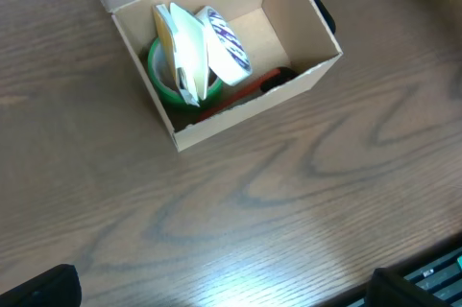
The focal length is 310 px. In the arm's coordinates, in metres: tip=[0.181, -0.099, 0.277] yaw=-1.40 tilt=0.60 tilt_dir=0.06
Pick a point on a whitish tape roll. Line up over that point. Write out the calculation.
Whitish tape roll: pixel (229, 60)
Where the gripper would land: (202, 233)
Error right in the image ≈ 0.025 m
Error up in the image ≈ 0.183 m
Image right, in the arm's axes = (cos(yaw), sin(yaw)) = (cos(-1.40), sin(-1.40)) = (0.170, -0.985)
Image up, in the arm's axes = (-sin(yaw), cos(yaw)) = (0.985, 0.170)
Move = error right × image right + error up × image up = 0.025 × (0.170, -0.985) + 0.183 × (0.985, 0.170) = (0.185, 0.006) m
Target = tip + move = (0.181, -0.099) + (0.185, 0.006) = (0.366, -0.093) m
Length of the move = √(0.185² + 0.006²) = 0.185 m
Lined up before the move (within 0.02 m)? 0.185 ≥ 0.02, so no
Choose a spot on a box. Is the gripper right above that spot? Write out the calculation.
Box: pixel (279, 27)
Where the gripper would land: (202, 233)
Error right in the image ≈ 0.096 m
Error up in the image ≈ 0.262 m
Image right, in the arm's axes = (cos(yaw), sin(yaw)) = (cos(-1.40), sin(-1.40)) = (0.170, -0.985)
Image up, in the arm's axes = (-sin(yaw), cos(yaw)) = (0.985, 0.170)
Move = error right × image right + error up × image up = 0.096 × (0.170, -0.985) + 0.262 × (0.985, 0.170) = (0.274, -0.050) m
Target = tip + move = (0.181, -0.099) + (0.274, -0.050) = (0.455, -0.149) m
Length of the move = √(0.274² + (-0.050)²) = 0.279 m
Lined up (within 0.02 m)? 0.279 ≥ 0.02, so no
